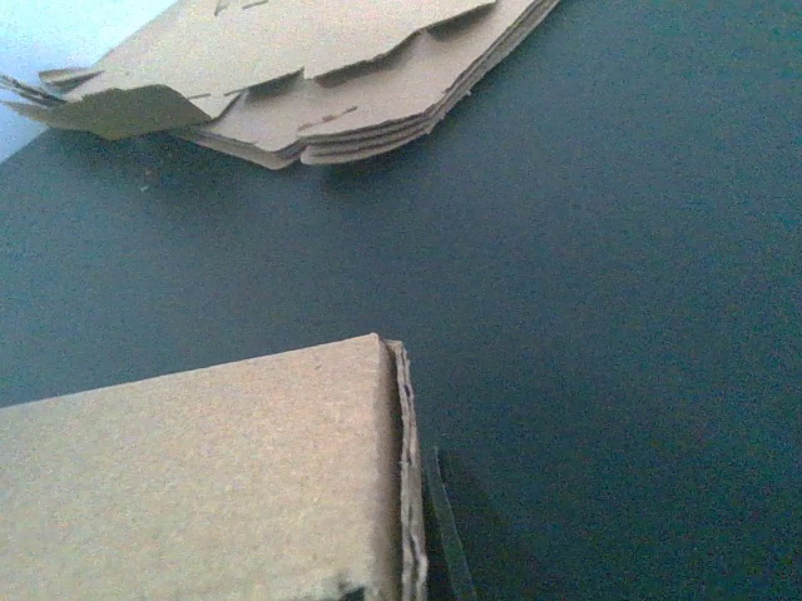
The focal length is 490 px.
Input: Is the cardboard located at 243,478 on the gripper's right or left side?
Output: left
